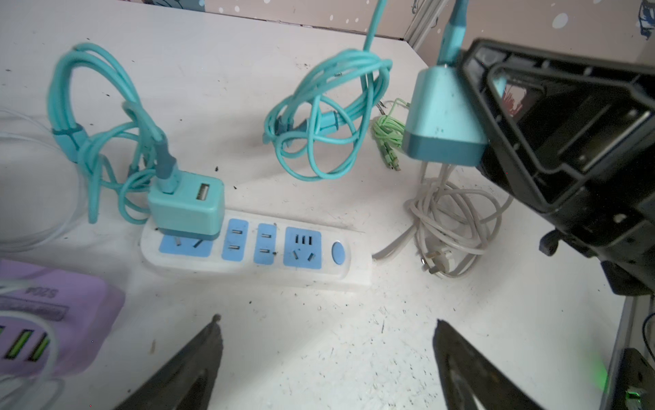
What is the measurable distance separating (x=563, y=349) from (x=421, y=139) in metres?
0.375

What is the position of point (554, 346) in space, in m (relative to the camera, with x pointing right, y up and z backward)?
(0.294, -0.176, -0.295)

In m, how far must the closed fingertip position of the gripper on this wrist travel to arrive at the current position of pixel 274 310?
0.119

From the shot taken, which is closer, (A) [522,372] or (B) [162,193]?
(B) [162,193]

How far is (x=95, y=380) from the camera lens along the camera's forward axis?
0.469 feet

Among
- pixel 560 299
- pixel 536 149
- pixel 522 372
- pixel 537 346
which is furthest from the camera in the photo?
pixel 560 299

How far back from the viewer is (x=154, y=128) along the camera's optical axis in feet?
0.365

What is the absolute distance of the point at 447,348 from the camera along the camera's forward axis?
0.084m

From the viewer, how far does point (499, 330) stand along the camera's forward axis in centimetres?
27.6

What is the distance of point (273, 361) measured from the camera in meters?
0.180

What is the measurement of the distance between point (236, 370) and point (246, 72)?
342 millimetres

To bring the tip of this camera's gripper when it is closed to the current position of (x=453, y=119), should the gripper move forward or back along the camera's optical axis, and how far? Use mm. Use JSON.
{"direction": "forward", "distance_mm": 25}

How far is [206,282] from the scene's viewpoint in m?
0.191

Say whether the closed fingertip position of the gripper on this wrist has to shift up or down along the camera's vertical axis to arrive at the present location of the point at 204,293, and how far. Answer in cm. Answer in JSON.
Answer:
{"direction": "down", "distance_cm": 2.0}

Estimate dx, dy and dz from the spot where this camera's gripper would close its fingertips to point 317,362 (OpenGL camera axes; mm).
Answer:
(-8, -75, -96)

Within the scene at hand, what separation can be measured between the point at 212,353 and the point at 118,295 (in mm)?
120

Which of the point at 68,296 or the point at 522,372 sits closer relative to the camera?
the point at 68,296

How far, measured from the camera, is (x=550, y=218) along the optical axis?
0.116m

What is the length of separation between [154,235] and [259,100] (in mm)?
219

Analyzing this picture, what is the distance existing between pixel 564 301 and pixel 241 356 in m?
0.459

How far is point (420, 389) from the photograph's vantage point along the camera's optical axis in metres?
0.210

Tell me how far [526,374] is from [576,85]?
0.299 meters

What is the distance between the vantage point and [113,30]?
0.286 meters

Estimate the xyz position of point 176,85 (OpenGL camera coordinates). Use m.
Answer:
(-0.182, 0.130, -0.279)

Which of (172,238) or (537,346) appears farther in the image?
(537,346)

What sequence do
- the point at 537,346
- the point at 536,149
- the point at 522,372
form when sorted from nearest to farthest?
the point at 536,149, the point at 522,372, the point at 537,346

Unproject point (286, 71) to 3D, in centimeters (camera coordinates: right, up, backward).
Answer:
(-6.5, 19.5, -37.4)
